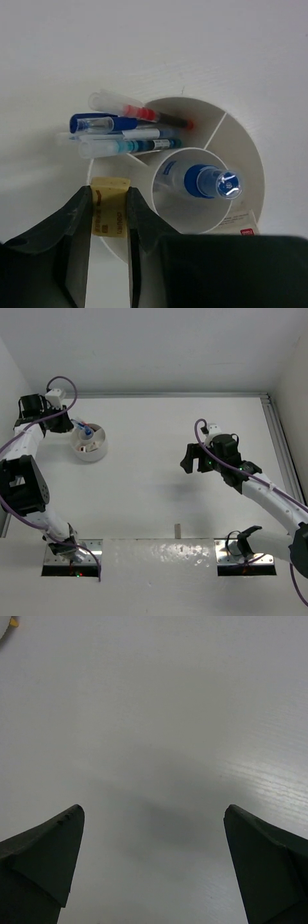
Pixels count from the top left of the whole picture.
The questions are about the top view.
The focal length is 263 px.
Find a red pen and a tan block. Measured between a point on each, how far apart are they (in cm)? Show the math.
Red pen: pixel (137, 112), depth ≈ 18.9 cm
Tan block: pixel (109, 201), depth ≈ 14.0 cm
Offset in the image plane ≈ 6.0 cm
Depth offset = 18.9 - 14.0 = 4.9 cm
Straight-line distance = √(offset in the image plane² + depth offset²) = √(6.0² + 4.9²) = 7.7 cm
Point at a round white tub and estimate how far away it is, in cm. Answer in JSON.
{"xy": [244, 151], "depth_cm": 21.6}
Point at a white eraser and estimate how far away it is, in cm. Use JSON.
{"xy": [241, 224], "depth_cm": 20.3}
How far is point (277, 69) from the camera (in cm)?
31.5
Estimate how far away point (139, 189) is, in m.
0.192
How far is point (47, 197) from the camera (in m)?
0.284
